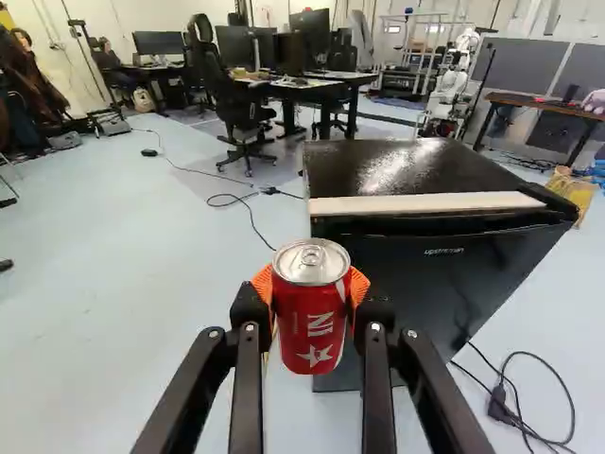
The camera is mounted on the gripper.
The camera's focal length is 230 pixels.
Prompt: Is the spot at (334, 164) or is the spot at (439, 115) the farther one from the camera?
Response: The spot at (439, 115)

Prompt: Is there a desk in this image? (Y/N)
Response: Y

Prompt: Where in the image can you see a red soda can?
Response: (311, 326)

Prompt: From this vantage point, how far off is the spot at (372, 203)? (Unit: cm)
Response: 40.6 cm

